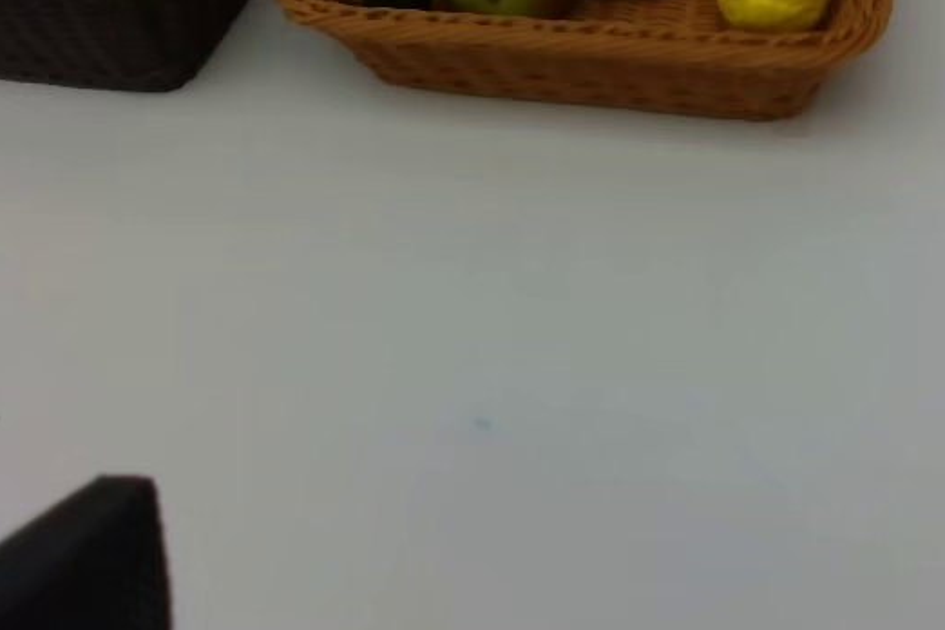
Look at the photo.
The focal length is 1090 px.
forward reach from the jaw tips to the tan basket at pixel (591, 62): 0.416 m.
